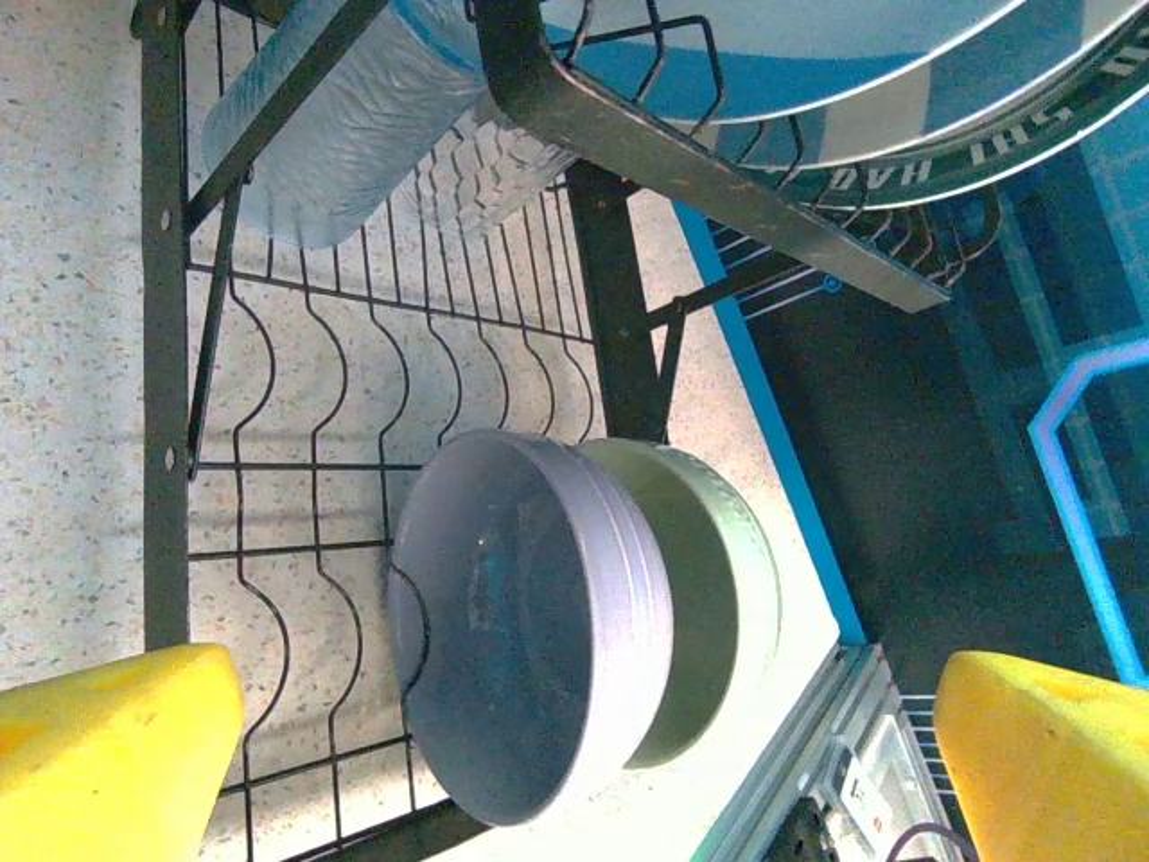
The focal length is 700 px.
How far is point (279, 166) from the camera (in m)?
0.304
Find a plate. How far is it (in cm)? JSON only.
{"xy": [792, 54], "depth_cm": 17.5}
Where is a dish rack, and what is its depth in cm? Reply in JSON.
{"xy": [309, 376], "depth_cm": 35.4}
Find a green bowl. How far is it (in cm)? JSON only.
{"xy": [708, 534], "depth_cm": 29.2}
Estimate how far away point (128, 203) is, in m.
0.315
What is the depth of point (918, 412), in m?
0.640
